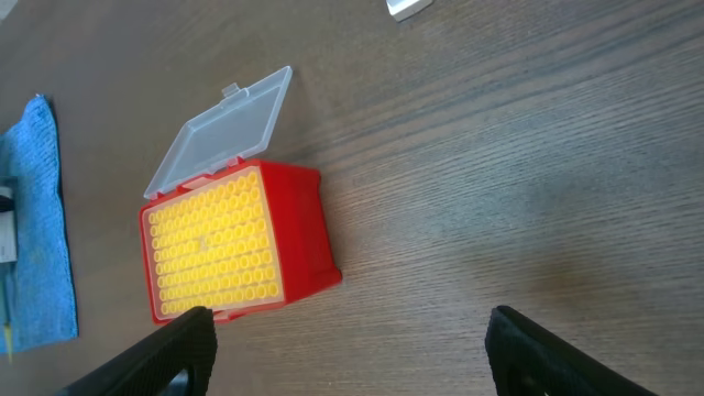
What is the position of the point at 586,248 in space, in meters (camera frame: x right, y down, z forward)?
(0.117, 0.023, 0.177)

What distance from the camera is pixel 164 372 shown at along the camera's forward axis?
7.9 cm

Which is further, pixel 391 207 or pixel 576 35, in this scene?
pixel 391 207

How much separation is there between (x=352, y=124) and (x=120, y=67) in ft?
0.987

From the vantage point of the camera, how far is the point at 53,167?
1.469 ft

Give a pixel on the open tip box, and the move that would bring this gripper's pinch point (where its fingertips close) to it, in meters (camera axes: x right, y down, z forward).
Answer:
(238, 248), offset (-0.067, -0.002, 0.114)

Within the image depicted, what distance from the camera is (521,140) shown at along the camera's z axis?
19.2 cm

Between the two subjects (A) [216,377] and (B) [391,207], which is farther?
(A) [216,377]

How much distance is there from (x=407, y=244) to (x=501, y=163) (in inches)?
2.82

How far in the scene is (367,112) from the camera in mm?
237

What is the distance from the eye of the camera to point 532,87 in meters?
0.190

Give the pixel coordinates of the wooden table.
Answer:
[528, 165]

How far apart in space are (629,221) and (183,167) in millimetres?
285

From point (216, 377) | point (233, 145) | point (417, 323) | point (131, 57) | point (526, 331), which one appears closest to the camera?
point (526, 331)

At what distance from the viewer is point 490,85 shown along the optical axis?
201mm

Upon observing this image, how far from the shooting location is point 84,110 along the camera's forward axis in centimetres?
42.0

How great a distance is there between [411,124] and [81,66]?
0.427m

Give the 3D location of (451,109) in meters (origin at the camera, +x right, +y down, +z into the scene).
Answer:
(0.059, -0.053, 0.211)

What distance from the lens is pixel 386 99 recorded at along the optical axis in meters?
0.231
